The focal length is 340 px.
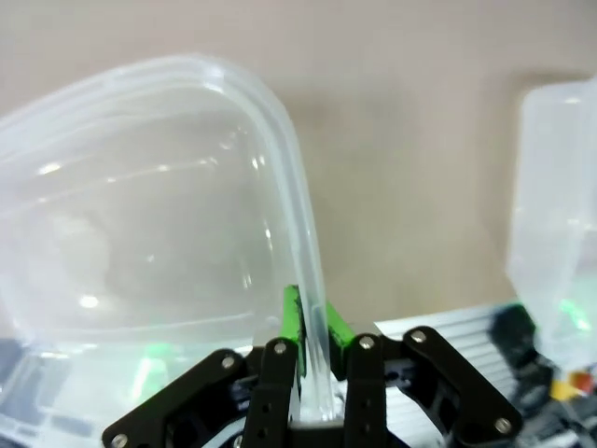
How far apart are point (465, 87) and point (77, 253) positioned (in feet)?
1.001

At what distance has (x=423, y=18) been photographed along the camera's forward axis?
187 mm

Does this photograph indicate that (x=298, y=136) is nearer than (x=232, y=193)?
No

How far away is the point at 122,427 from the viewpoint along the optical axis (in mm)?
72

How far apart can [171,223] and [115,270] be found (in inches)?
2.47

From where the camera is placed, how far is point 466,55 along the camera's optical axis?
196 millimetres

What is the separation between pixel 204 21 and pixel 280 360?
0.205 m

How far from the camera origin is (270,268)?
21.6 cm

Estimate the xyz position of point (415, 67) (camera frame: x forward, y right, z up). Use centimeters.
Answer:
(20.1, 7.9, 11.0)

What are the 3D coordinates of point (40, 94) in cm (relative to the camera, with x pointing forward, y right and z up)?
(19.6, -20.4, 10.8)

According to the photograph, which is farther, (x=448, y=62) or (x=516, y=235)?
(x=516, y=235)

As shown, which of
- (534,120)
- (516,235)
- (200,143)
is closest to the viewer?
(200,143)

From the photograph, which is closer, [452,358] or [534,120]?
[452,358]

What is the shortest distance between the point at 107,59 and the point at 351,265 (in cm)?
24.0

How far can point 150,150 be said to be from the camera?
0.185 meters

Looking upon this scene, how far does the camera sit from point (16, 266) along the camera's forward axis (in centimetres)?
22.0

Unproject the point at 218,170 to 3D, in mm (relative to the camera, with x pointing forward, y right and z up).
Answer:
(192, -47, 36)

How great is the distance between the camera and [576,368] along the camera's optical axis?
16.29 inches

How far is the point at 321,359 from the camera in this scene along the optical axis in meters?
0.120

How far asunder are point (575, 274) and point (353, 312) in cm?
25.0

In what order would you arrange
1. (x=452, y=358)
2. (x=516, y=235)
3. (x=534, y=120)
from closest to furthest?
(x=452, y=358) → (x=534, y=120) → (x=516, y=235)

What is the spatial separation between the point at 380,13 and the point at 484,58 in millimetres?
83

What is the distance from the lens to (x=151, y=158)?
18.7 cm
